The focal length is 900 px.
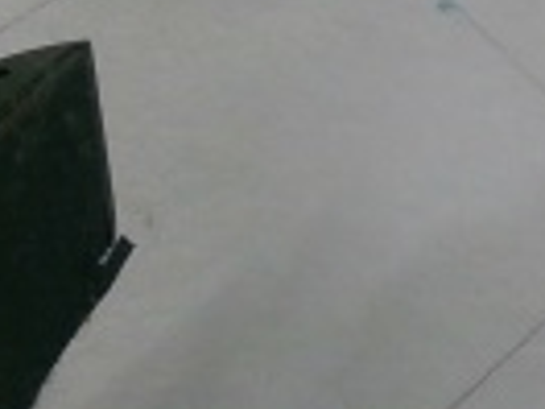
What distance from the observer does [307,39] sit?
148 mm

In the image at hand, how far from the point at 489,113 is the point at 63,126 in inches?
2.94

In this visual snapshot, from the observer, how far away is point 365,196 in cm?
13.6

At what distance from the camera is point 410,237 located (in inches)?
5.24

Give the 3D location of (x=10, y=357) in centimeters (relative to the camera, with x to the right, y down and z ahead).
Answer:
(-2.2, 1.3, 8.3)

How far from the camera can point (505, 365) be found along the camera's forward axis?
0.124m

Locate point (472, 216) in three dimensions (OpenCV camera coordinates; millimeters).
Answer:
(30, 2, 133)

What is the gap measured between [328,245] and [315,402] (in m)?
0.023

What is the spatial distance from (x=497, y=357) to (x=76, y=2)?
89mm

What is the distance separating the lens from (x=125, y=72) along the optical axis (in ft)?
0.487

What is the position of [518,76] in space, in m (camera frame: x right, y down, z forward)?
(0.040, -0.021, 0.142)

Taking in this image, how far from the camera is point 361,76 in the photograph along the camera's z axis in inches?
5.70

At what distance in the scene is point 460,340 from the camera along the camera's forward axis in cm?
12.6

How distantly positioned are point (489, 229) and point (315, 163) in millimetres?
28

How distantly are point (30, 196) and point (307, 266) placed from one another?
0.185ft

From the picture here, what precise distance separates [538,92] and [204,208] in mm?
56

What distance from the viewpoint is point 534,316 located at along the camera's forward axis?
0.415 feet

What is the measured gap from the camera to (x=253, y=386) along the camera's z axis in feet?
0.416
